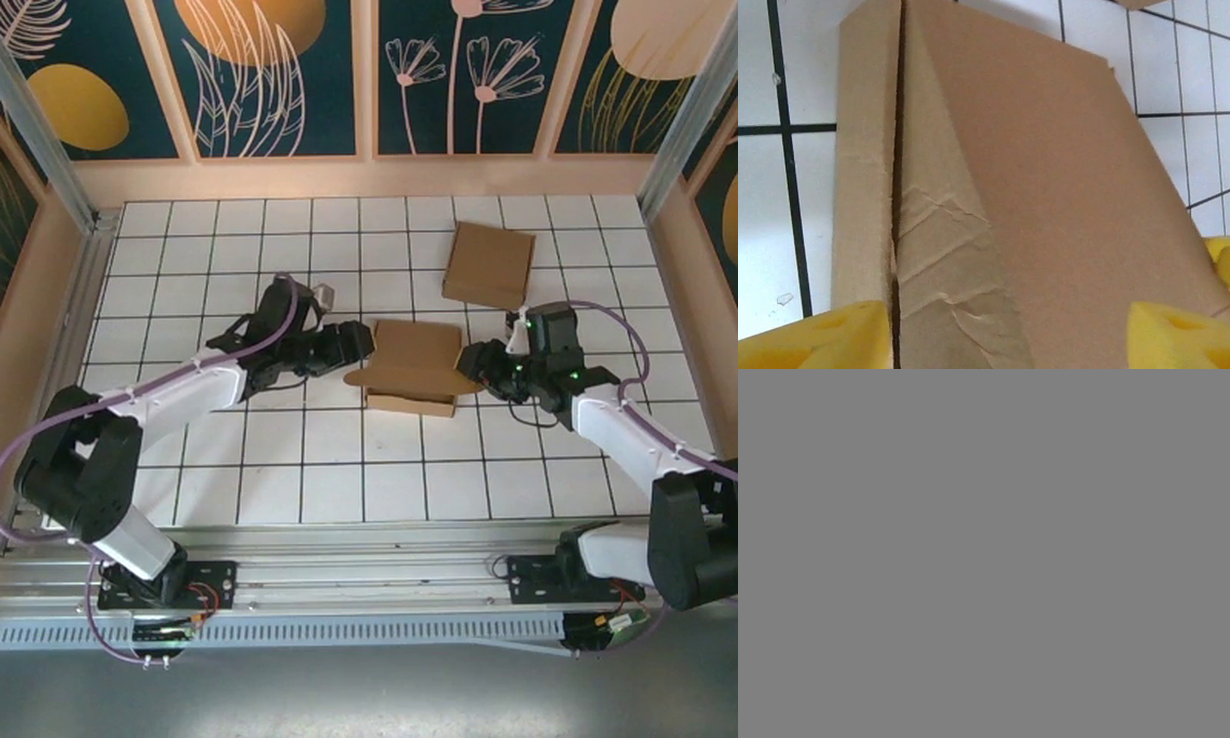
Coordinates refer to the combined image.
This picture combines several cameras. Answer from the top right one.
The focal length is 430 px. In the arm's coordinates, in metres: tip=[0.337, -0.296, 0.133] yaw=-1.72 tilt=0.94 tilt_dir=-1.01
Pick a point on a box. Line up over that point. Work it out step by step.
Box: at (1034, 185)
Spot straight below the gripper: (796, 264)
Error right in the image ≈ 0.051 m
Error up in the image ≈ 0.033 m
Image right, in the arm's axes = (cos(yaw), sin(yaw)) = (cos(-1.72), sin(-1.72)) = (-0.149, -0.989)
Image up, in the arm's axes = (-sin(yaw), cos(yaw)) = (0.989, -0.149)
Move = error right × image right + error up × image up = 0.051 × (-0.149, -0.989) + 0.033 × (0.989, -0.149) = (0.025, -0.055) m
Goal = tip + move = (0.337, -0.296) + (0.025, -0.055) = (0.362, -0.351) m
Distance to move = √(0.025² + (-0.055)²) = 0.060 m
Lined up to begin with (within 0.02 m)? 0.060 ≥ 0.02, so no
